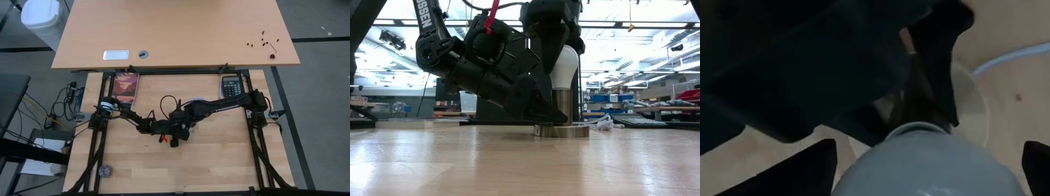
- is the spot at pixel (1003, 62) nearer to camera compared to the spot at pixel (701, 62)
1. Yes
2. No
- 2
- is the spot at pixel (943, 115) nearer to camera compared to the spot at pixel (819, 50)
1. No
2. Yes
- 1
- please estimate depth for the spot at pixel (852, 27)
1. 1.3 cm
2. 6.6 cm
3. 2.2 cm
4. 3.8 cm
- 2
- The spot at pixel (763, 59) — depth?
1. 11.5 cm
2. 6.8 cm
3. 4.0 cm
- 2
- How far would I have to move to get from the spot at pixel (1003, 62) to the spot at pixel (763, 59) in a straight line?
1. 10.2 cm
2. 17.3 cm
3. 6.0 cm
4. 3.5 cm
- 2
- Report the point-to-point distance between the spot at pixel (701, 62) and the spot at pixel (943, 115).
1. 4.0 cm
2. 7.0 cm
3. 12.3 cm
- 3
